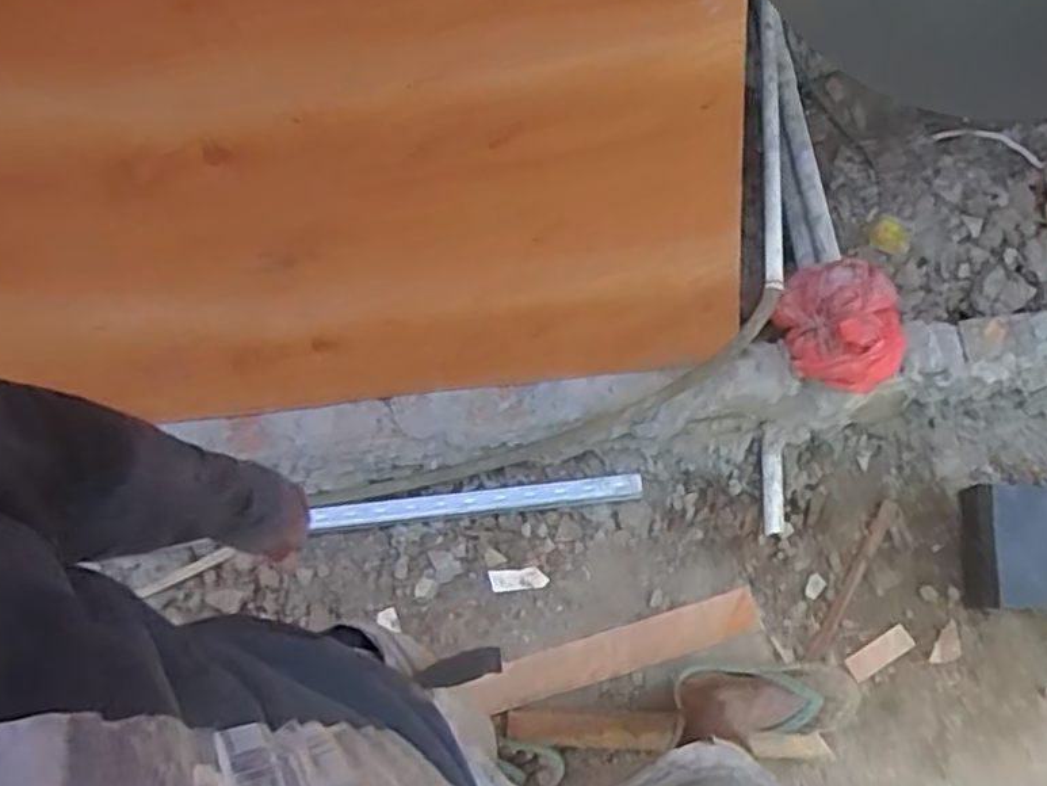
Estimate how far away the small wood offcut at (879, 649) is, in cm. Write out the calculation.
Opposite edges: (849, 673), (909, 633)
Physical size ≈ 11.9 cm
Apparent size = √((909 − 849)² + (673 − 633)²) = 72 px
Focal length ≈ 850 px
Depth = focal length × physical size / apparent size = 850 × 11.9 / 72 = 140.5 cm
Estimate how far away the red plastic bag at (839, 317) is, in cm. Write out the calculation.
Opposite edges: (848, 256), (848, 391)
Physical size ≈ 19.2 cm
Apparent size = 391 − 256 = 135 px
Depth = focal length × physical size / apparent size = 850 × 19.2 / 135 = 120.9 cm
